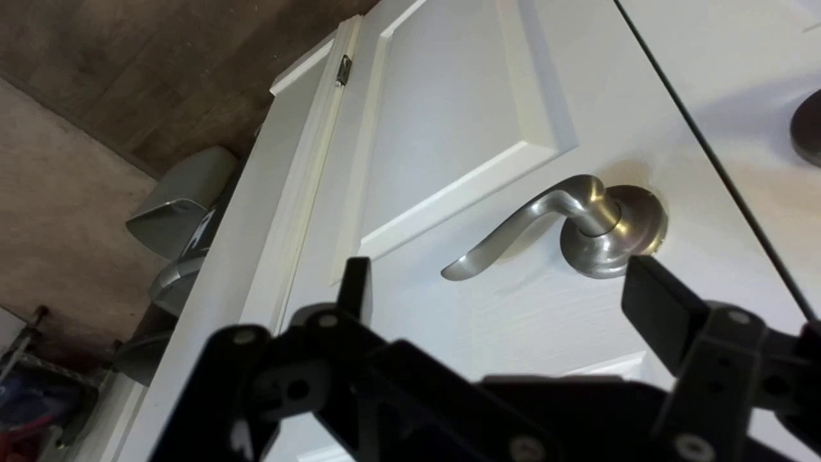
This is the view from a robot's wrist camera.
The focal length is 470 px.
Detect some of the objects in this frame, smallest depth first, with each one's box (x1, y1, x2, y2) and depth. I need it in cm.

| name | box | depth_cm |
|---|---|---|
| silver door handle | [441, 175, 668, 281] | 27.9 |
| white door | [622, 0, 821, 315] | 30.7 |
| white door | [280, 0, 804, 380] | 54.4 |
| metal door hinge | [336, 55, 352, 86] | 93.3 |

